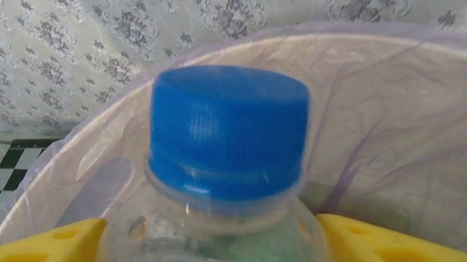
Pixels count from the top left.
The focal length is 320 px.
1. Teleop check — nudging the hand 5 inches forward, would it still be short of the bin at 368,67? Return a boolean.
False
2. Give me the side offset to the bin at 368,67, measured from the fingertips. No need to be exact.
8 centimetres to the right.
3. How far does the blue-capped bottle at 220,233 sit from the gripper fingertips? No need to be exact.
3 centimetres.
